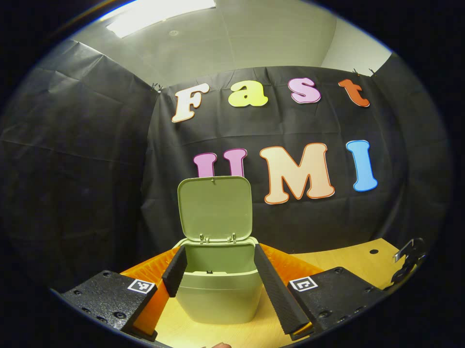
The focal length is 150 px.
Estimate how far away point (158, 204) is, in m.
0.895
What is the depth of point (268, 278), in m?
0.085
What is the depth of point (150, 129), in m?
0.914
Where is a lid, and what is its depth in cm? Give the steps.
Location: (215, 207)
Edge pixels: (179, 211), (252, 207)
Size in the image = √((252 - 179)² + (211 - 207)²) = 73 px
Real size ≈ 18.6 cm
Depth = focal length · real size / size in the image = 150 · 18.6 / 73 = 38.2 cm
